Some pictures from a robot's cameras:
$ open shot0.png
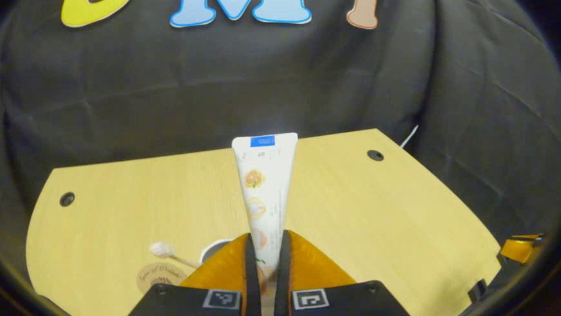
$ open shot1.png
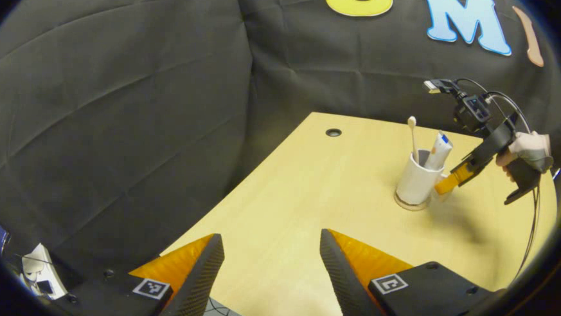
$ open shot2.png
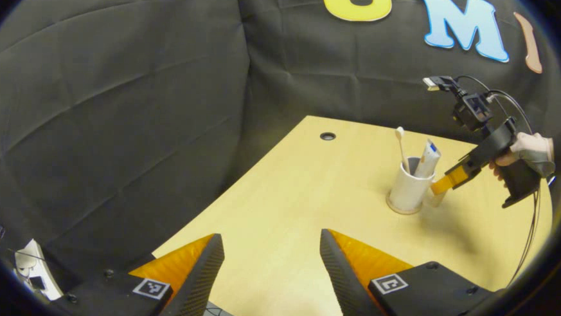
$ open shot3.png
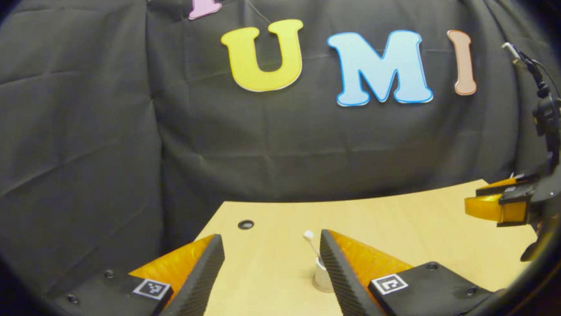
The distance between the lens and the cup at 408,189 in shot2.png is three hundred eighty-three millimetres.
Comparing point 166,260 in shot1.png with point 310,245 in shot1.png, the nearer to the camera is point 166,260 in shot1.png.
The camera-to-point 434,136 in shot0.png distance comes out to six hundred one millimetres.
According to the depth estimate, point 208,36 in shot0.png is four hundred thirty-seven millimetres from the camera.
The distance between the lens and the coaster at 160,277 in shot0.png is two hundred fifty-two millimetres.
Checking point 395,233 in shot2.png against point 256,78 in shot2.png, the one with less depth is point 395,233 in shot2.png.
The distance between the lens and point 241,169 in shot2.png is one thousand two hundred ten millimetres.
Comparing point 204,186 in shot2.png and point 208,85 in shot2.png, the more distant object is point 204,186 in shot2.png.
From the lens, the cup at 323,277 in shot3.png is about three hundred sixty-nine millimetres away.
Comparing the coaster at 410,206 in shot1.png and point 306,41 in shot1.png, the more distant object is point 306,41 in shot1.png.
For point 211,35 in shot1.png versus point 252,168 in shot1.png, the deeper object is point 252,168 in shot1.png.
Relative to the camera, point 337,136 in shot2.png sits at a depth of seven hundred forty-one millimetres.
